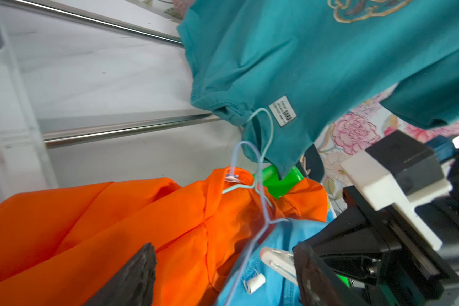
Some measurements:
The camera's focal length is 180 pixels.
Comparing the white clothespin @ [279, 259] and the light blue t-shirt @ [324, 53], the object at the smaller distance from the gripper's fingertips is the white clothespin.
To place the orange t-shirt @ [57, 239] at the white clothespin @ [279, 259], the robot would have to move it horizontally to the right in the image.
versus the light blue t-shirt @ [324, 53], the orange t-shirt @ [57, 239] in camera depth: closer
The light blue t-shirt @ [324, 53] is the target; the vertical direction the orange t-shirt @ [57, 239] needs to travel in the image is up.
